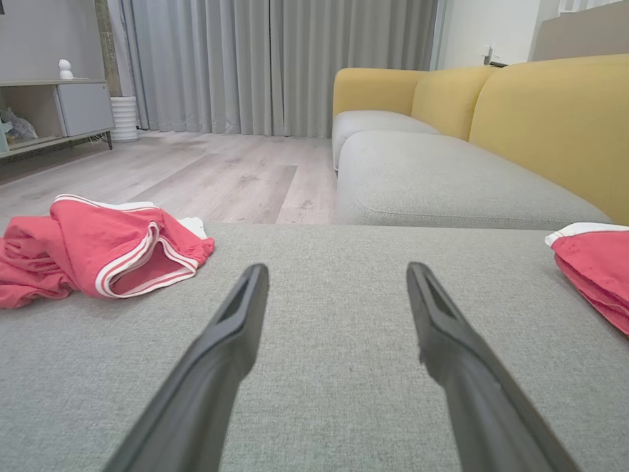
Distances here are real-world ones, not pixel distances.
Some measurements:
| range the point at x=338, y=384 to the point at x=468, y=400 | 16.8 cm. |
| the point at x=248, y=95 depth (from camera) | 359.8 cm. |
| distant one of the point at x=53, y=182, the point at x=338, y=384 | The point at x=53, y=182. |
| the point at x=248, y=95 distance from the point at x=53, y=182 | 214.6 cm. |
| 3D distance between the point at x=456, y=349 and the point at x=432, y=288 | 2.1 cm. |
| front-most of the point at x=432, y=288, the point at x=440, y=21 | The point at x=432, y=288. |
